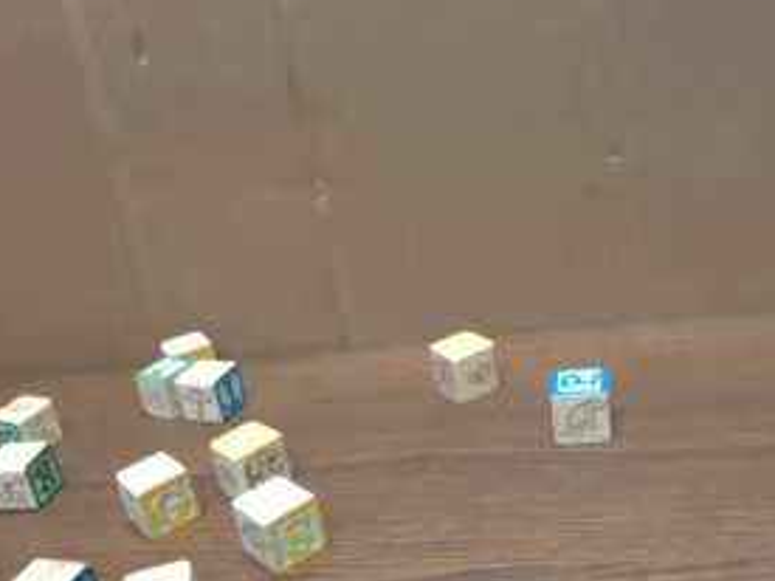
**Question:** How far is the blue-faced cube at [581, 384] to the cream cube at [280, 523]? Measure in centimetres.
**Answer:** 17.5

